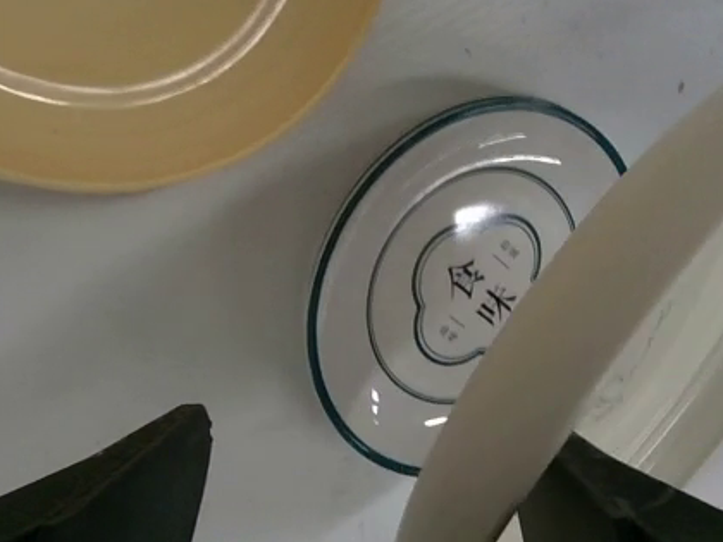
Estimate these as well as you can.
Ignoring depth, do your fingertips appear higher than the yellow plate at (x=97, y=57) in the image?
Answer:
No
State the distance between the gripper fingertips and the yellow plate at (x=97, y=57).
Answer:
0.157 meters
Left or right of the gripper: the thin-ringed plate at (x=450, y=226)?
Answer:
Right
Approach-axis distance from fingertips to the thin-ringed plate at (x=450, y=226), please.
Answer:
0.156 meters
